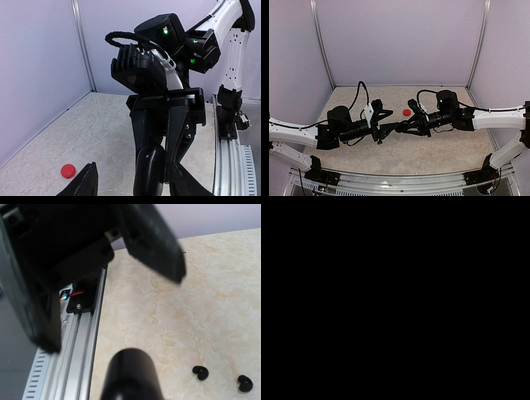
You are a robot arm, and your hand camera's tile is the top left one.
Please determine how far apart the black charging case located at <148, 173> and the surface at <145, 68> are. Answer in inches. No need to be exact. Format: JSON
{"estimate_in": 4}
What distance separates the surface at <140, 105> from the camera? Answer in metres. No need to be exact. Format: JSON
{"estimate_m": 0.17}
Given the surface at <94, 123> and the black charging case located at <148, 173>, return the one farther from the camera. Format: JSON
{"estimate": "surface at <94, 123>"}
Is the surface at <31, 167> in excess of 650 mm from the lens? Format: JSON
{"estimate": false}
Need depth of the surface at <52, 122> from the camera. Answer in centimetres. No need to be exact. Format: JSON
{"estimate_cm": 66}
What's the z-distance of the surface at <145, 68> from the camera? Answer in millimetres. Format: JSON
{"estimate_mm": 106}
